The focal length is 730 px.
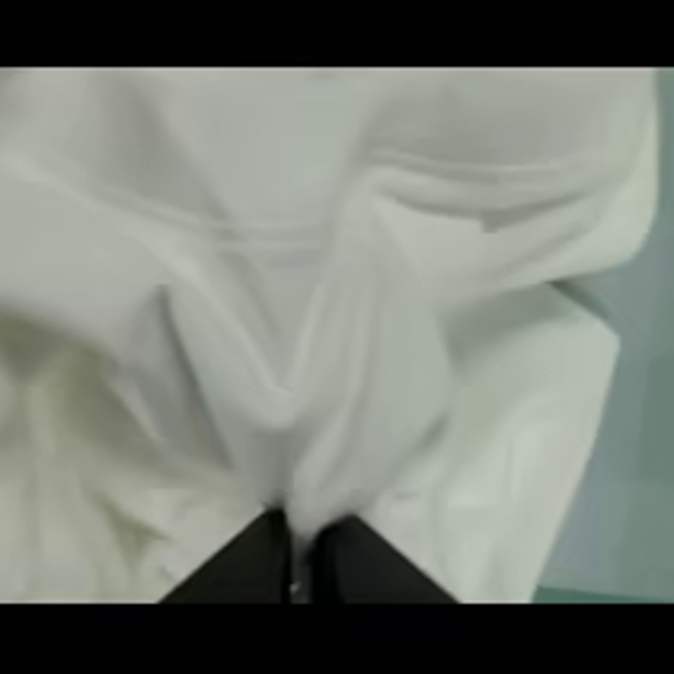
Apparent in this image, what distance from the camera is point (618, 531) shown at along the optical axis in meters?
0.273

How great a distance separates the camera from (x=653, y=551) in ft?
0.891

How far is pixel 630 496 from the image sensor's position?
0.270 meters

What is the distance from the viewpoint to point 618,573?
275 millimetres

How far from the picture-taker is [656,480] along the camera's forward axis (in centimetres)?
26.7

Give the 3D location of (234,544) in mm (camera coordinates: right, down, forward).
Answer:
(-22, 45, 155)

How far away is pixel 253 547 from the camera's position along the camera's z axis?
15.3cm

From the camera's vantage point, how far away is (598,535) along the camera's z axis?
0.898 feet

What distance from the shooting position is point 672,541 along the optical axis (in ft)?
0.885

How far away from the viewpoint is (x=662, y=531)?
27.0 cm
